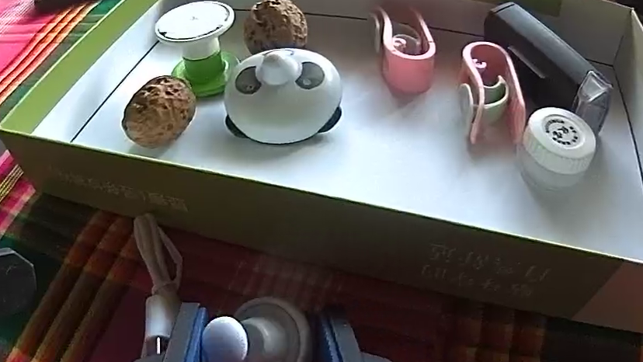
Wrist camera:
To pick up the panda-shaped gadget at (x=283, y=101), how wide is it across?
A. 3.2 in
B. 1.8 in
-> B
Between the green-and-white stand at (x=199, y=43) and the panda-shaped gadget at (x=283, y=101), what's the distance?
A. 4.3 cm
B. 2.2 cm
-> A
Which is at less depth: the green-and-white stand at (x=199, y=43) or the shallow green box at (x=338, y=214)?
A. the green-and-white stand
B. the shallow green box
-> B
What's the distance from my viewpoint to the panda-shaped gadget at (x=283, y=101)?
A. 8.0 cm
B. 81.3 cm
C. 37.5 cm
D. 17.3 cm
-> D
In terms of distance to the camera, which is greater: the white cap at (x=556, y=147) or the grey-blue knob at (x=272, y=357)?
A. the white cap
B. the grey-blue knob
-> A
